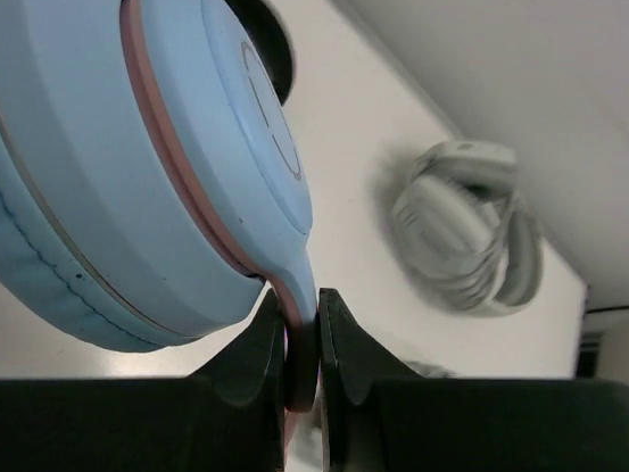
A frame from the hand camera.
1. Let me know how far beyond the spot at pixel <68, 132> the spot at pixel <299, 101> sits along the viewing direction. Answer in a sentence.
Behind the spot at pixel <68, 132>, at a greater camera distance, sits the spot at pixel <299, 101>, by 15.3 inches.
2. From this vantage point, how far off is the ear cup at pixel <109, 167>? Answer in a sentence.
From where the picture was taken, the ear cup at pixel <109, 167> is about 3.0 inches away.
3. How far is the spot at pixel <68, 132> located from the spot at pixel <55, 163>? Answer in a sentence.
The 3D distance between the spot at pixel <68, 132> and the spot at pixel <55, 163> comes to 0.2 inches.
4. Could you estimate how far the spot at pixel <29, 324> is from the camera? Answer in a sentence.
From where the picture was taken, the spot at pixel <29, 324> is about 11.4 inches away.
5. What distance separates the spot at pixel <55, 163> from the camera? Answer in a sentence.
The depth at the spot at pixel <55, 163> is 2.9 inches.
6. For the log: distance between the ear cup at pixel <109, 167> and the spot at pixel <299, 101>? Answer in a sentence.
Taking depth into account, the ear cup at pixel <109, 167> and the spot at pixel <299, 101> are 16.0 inches apart.
